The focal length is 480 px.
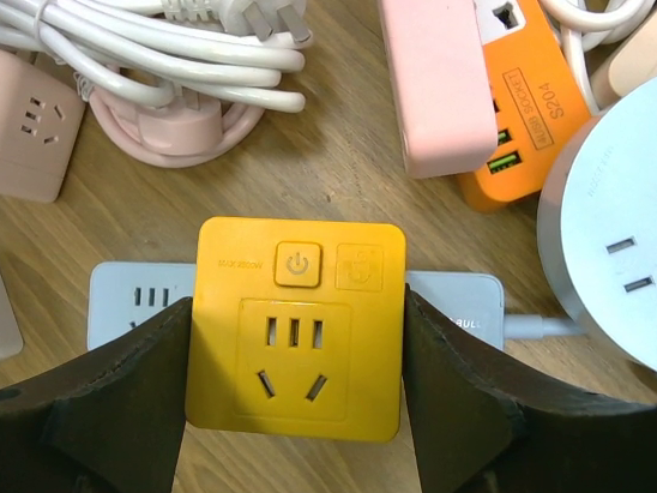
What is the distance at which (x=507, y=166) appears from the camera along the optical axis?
18.5 centimetres

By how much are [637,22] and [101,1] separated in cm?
21.0

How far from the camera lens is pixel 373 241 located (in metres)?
0.128

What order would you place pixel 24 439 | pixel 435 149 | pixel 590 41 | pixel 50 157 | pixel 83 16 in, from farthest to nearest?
pixel 50 157
pixel 590 41
pixel 83 16
pixel 435 149
pixel 24 439

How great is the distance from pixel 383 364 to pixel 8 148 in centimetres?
17.6

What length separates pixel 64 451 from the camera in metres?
0.067

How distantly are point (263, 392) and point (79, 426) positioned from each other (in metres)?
0.060

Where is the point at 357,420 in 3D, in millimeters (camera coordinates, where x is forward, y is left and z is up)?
(128, -8, -47)

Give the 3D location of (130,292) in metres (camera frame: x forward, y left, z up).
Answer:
(0.201, 0.085, -0.020)

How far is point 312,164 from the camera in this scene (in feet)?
0.730

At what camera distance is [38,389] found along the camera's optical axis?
0.078 metres

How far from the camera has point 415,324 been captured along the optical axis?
0.397 ft

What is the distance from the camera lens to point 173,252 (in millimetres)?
227

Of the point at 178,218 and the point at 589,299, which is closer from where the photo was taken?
the point at 589,299

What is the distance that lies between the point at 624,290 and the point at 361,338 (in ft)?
0.278

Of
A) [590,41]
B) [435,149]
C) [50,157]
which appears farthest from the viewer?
[50,157]

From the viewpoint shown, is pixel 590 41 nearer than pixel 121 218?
Yes

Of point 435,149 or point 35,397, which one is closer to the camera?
point 35,397

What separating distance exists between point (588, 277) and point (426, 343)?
7.2 centimetres

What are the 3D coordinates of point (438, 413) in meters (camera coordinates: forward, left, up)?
(0.098, -0.023, -0.034)

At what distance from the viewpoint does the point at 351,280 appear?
12.7 cm

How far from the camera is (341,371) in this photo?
0.418ft

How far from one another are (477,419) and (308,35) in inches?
6.04
